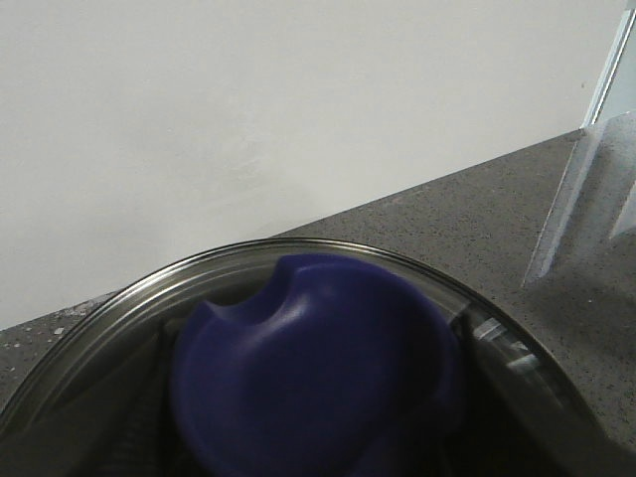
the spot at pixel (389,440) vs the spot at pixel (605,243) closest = spot at pixel (389,440)
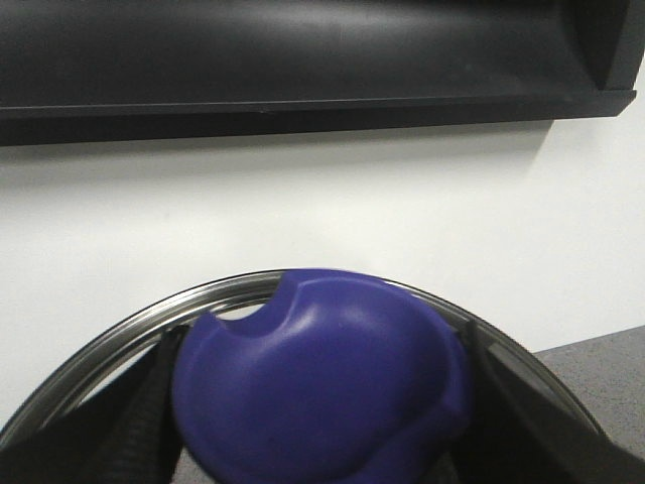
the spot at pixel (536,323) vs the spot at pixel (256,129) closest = spot at pixel (256,129)
